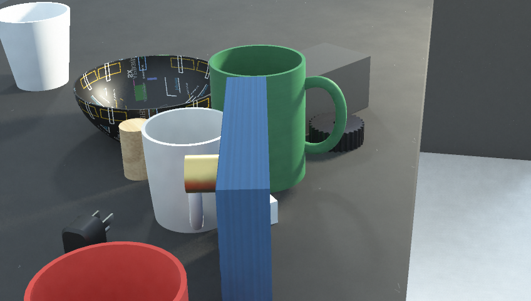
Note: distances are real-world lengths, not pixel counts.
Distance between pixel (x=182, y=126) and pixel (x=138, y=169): 7 centimetres
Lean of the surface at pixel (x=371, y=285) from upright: 90 deg
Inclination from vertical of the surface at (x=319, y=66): 90 deg
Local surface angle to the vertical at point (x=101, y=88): 25 deg
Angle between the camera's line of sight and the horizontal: 26 deg
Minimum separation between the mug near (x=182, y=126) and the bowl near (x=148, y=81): 6 centimetres
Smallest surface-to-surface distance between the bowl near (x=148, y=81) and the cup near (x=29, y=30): 10 centimetres
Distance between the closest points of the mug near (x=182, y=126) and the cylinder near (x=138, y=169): 4 centimetres
